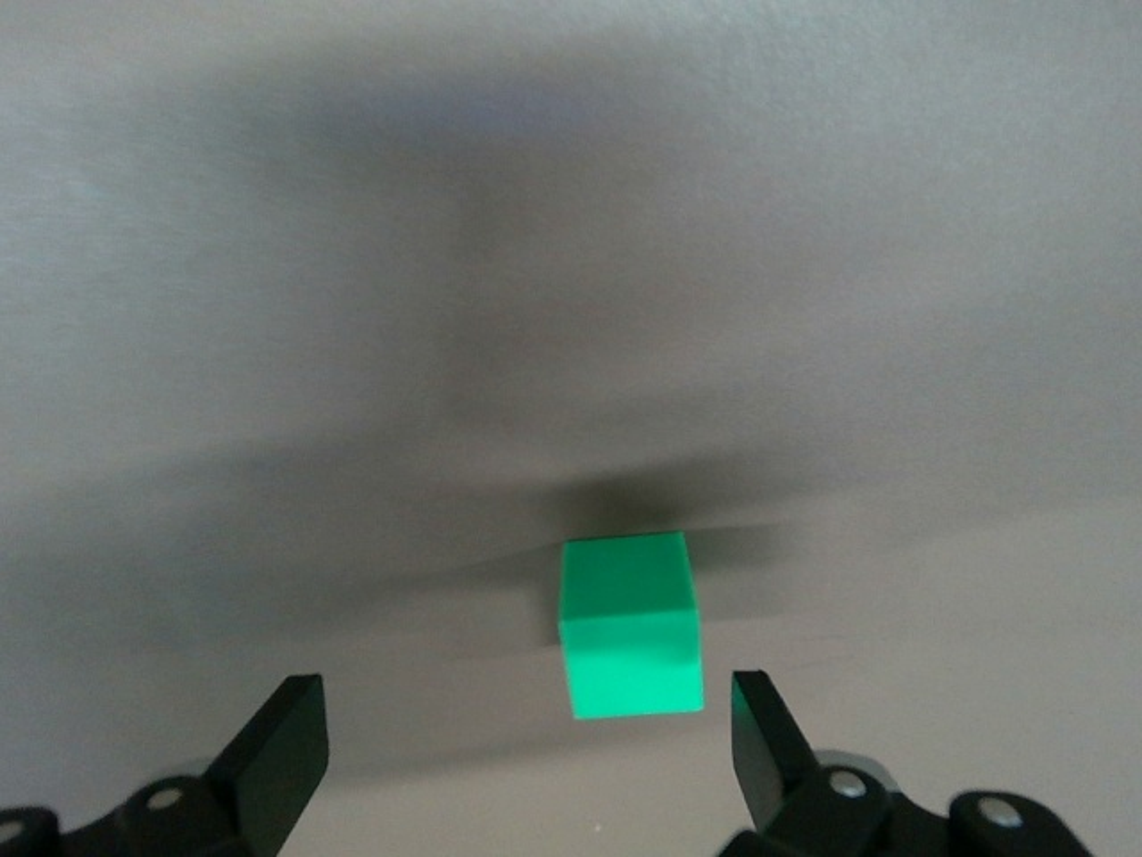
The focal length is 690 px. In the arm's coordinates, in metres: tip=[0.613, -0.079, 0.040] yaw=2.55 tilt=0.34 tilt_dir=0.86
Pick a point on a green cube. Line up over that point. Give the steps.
Green cube: at (628, 606)
Spot straight below the gripper: (545, 549)
Offset right in the picture: about 0.025 m
Offset up in the picture: about 0.004 m
Picture right, in the arm's axes = (cos(yaw), sin(yaw)) = (cos(2.55), sin(2.55)) = (-0.830, 0.558)
Picture up, in the arm's axes = (-sin(yaw), cos(yaw)) = (-0.558, -0.830)
Move = offset right * picture right + offset up * picture up = 0.025 * (-0.830, 0.558) + 0.004 * (-0.558, -0.830) = (-0.023, 0.011) m
Target = tip + move = (0.613, -0.079) + (-0.023, 0.011) = (0.590, -0.068) m
Length of the move = sqrt((-0.023)^2 + 0.011^2) = 0.025 m
Lined up before the move (within 0.02 m)? 0.025 >= 0.02, so no
